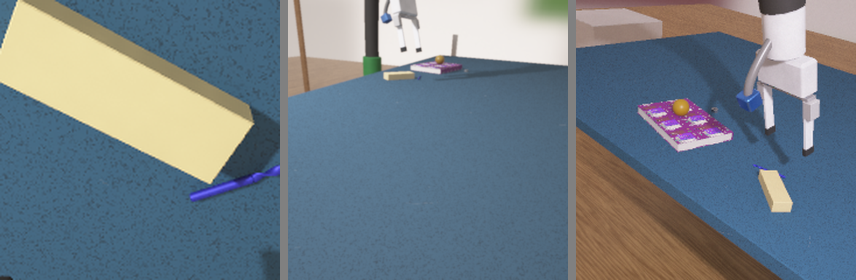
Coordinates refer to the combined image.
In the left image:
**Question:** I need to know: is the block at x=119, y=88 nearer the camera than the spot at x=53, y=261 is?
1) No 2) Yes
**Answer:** 2

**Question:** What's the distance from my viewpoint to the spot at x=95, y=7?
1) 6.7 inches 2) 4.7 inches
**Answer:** 1

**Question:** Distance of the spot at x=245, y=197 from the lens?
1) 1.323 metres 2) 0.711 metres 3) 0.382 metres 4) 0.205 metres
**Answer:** 4

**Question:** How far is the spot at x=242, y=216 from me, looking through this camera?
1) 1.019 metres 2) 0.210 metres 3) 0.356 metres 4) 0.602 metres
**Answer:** 2

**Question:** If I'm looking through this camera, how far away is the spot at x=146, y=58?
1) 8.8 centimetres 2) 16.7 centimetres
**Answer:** 2

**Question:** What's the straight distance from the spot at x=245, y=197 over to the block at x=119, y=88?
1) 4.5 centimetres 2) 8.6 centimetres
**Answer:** 2

